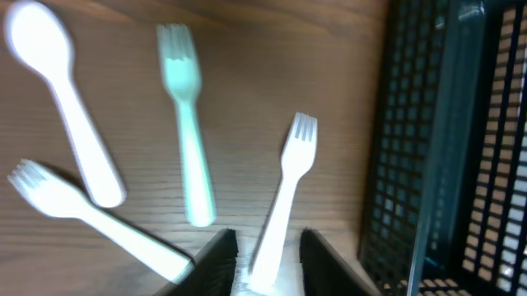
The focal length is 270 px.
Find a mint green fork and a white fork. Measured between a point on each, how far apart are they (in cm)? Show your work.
Mint green fork: at (188, 148), depth ~ 21.9 cm
White fork: at (283, 189), depth ~ 23.8 cm
Gap across the image ~ 8.7 cm
Depth gap = 23.8 - 21.9 = 1.9 cm
Straight-line distance = sqrt(gap across the image**2 + depth gap**2) = sqrt(8.7**2 + 1.9**2) = 8.9 cm
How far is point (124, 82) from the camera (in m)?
0.207
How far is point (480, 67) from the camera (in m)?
0.258
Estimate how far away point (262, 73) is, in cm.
22.6
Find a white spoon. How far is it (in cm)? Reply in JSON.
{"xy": [71, 107], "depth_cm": 20.1}
